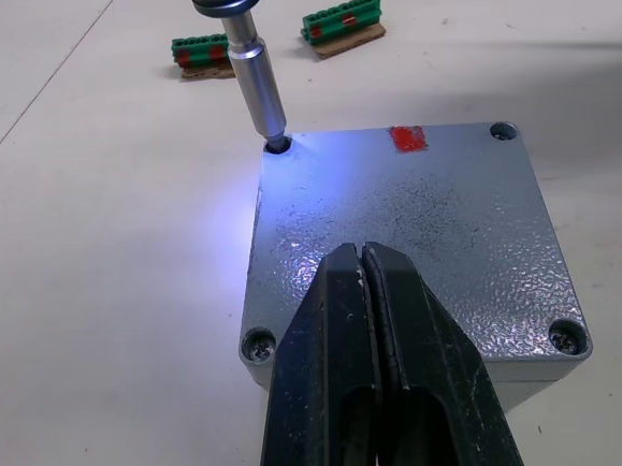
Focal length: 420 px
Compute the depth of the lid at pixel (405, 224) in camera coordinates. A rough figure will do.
111 mm
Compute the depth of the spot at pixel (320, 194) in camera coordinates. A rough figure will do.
119 mm
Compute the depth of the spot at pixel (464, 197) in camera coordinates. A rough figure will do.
114 mm
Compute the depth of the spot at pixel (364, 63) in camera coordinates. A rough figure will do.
224 mm
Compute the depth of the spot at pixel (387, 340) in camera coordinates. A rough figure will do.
64 mm
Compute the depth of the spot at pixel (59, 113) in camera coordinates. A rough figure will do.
221 mm
